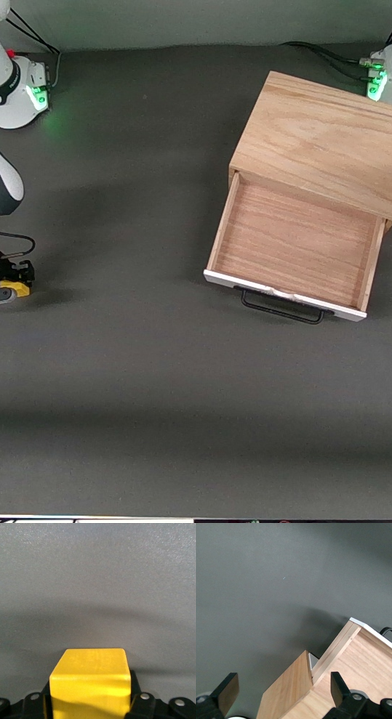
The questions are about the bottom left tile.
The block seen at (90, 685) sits 0.115m from the camera.
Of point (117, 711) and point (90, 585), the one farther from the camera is point (90, 585).
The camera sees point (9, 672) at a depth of 0.170m.
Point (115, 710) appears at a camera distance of 0.117m.
